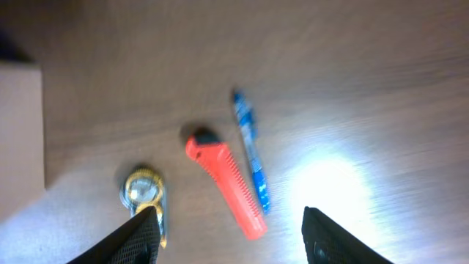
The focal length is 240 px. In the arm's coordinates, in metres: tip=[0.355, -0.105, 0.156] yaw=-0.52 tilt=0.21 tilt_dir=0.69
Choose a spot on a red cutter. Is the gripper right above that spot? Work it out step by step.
Red cutter: at (207, 150)
Where the gripper would land: (221, 128)
Error right in the image ≈ -0.015 m
Error up in the image ≈ -0.020 m
Image right, in the arm's axes = (cos(yaw), sin(yaw)) = (cos(-0.52), sin(-0.52)) = (0.868, -0.497)
Image up, in the arm's axes = (-sin(yaw), cos(yaw)) = (0.497, 0.868)
Move = error right · image right + error up · image up = -0.015 · (0.868, -0.497) + (-0.020) · (0.497, 0.868) = (-0.023, -0.010) m
Goal = tip + move = (0.355, -0.105) + (-0.023, -0.010) = (0.332, -0.115) m
Distance to move = √((-0.023)² + (-0.010)²) = 0.025 m
Lined up (within 0.02 m)? 0.025 ≥ 0.02, so no
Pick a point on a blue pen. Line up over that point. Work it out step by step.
Blue pen: at (243, 107)
Where the gripper would land: (221, 128)
Error right in the image ≈ 0.022 m
Error up in the image ≈ 0.023 m
Image right, in the arm's axes = (cos(yaw), sin(yaw)) = (cos(-0.52), sin(-0.52)) = (0.868, -0.497)
Image up, in the arm's axes = (-sin(yaw), cos(yaw)) = (0.497, 0.868)
Move = error right · image right + error up · image up = 0.022 · (0.868, -0.497) + 0.023 · (0.497, 0.868) = (0.031, 0.009) m
Goal = tip + move = (0.355, -0.105) + (0.031, 0.009) = (0.386, -0.096) m
Distance to move = √(0.031² + 0.009²) = 0.032 m
Lined up to begin with (within 0.02 m)? 0.032 ≥ 0.02, so no
